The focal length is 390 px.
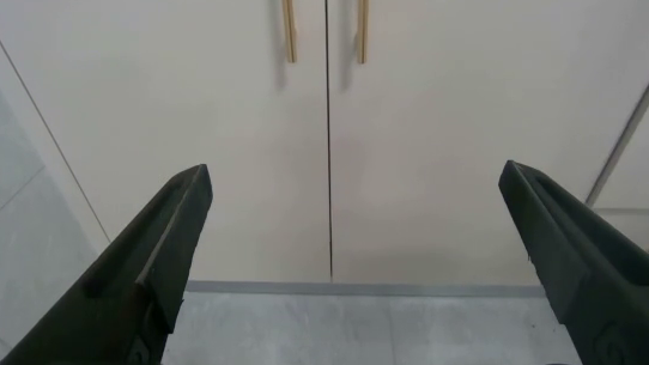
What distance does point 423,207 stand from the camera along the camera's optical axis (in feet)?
2.097

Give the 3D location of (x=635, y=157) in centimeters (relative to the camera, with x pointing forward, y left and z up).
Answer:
(56.0, -45.9, 3.7)

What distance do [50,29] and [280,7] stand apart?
0.285m

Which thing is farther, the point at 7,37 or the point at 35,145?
the point at 35,145

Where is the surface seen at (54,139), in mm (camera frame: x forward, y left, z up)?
(584, 399, 64)

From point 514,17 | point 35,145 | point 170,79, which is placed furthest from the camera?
point 35,145

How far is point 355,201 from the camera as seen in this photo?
2.084 feet

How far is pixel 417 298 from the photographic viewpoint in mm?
849

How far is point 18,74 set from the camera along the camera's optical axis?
0.523 metres

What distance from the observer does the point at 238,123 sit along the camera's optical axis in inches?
21.76

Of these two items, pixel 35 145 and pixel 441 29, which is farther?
pixel 35 145

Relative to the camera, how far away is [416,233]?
2.227 feet

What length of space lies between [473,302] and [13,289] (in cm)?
83.1

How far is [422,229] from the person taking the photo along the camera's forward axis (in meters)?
0.670

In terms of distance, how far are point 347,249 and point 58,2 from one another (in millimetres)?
544

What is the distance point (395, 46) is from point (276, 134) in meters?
0.202

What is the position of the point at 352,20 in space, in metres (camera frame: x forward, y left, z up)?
(0.460, -0.035, 0.189)

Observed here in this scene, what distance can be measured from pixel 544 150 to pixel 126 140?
2.000 ft

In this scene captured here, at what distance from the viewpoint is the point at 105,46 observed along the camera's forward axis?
49.1 cm

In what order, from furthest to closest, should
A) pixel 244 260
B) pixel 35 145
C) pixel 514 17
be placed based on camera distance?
pixel 244 260
pixel 35 145
pixel 514 17

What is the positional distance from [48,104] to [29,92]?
0.026 meters

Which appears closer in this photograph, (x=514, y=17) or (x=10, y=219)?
(x=514, y=17)

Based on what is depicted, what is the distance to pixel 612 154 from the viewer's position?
56.4 cm
